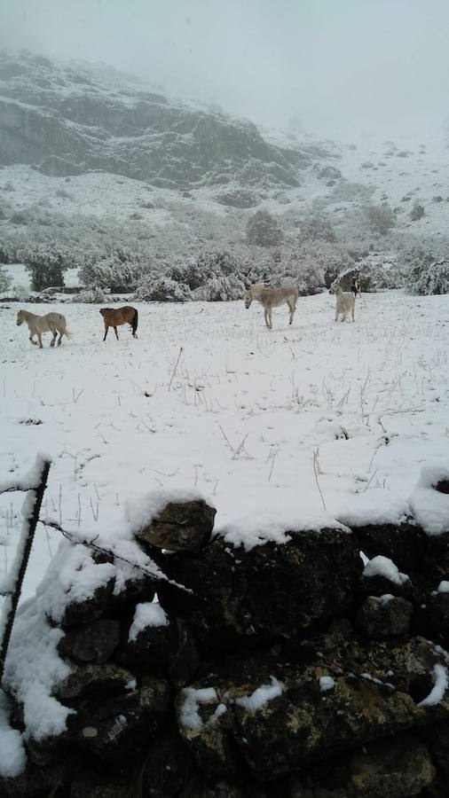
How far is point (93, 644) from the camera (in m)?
2.12
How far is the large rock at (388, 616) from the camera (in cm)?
249.6
